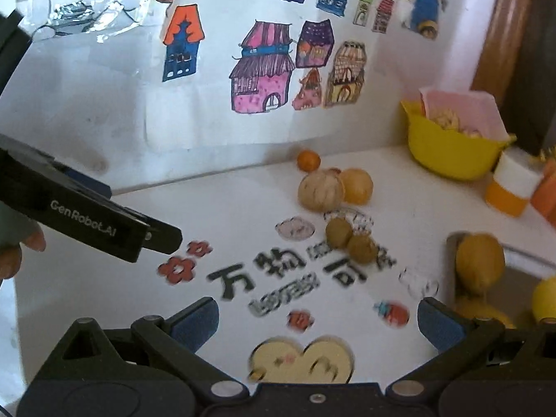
(1) The yellow bowl near (457, 156) sits toward which compass direction, west or east, if this photo was taken with the camera level and looking north?
Solution: east
(2) Sweeping a ruler's edge top-to-bottom across the picture, which object does it meet first, the small brown fruit near (338, 230) or the small orange near (308, 159)?
Solution: the small orange
(3) In an upside-down mirrored copy of this picture, flipped only top to bottom, which half holds the part of the yellow bowl near (457, 156): left or right?
Solution: right
